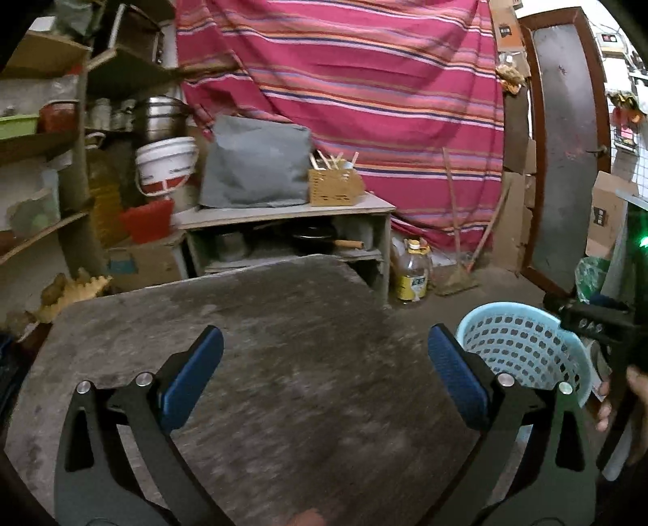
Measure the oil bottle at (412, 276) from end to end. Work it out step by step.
Physical size ≈ 30.7 cm
Edges: (412, 239), (412, 302)
Apparent size = 302 - 239 = 63 px
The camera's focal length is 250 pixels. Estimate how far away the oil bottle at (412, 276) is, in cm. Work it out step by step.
Distance from the camera = focal length * physical size / apparent size = 250 * 30.7 / 63 = 121.8 cm
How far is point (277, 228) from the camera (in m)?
1.18
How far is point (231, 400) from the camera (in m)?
0.24
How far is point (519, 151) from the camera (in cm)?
115.3
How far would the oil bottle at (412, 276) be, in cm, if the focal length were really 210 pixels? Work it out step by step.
Distance from the camera = focal length * physical size / apparent size = 210 * 30.7 / 63 = 102.3 cm
